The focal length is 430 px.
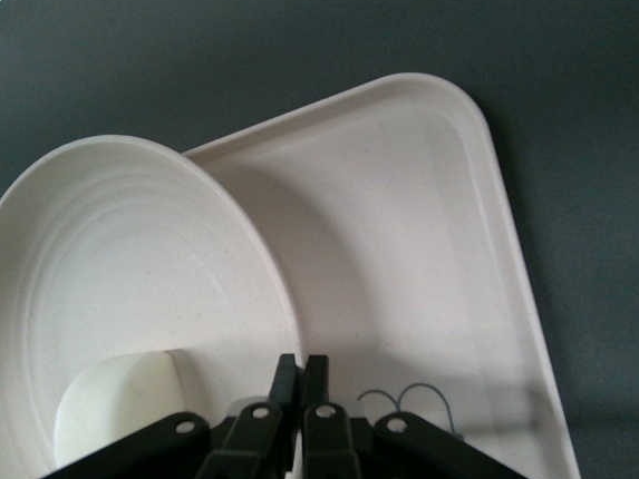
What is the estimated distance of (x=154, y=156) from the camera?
0.562 feet

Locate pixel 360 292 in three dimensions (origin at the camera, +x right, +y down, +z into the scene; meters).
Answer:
(0.017, 0.022, 0.181)

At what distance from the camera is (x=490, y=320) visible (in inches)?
6.34

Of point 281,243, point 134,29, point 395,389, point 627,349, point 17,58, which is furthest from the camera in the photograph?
point 17,58

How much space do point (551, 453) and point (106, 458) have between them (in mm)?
143

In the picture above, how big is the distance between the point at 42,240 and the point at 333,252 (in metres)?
0.131

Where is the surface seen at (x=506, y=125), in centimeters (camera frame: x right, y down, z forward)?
(7.3, -4.5, 16.6)

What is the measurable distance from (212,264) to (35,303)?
0.095m

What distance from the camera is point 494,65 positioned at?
169 millimetres

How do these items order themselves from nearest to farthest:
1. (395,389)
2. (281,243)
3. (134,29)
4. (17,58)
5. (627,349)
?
(627,349) → (395,389) → (281,243) → (134,29) → (17,58)

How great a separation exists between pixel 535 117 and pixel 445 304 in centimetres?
7.9

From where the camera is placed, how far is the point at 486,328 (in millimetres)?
161

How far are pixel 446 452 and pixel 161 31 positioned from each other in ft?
0.801

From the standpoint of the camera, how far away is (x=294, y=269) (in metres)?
0.194

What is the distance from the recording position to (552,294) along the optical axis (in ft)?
0.514

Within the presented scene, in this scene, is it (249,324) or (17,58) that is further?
(17,58)

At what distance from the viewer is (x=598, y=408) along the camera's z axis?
0.149 m

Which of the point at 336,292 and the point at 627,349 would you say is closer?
the point at 627,349

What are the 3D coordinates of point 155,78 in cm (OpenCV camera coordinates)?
(-9.0, -8.9, 23.6)

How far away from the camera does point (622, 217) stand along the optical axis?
5.89 inches

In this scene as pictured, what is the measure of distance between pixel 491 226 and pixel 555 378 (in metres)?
0.059

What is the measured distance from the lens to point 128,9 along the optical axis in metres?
0.247

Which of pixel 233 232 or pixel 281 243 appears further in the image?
pixel 281 243
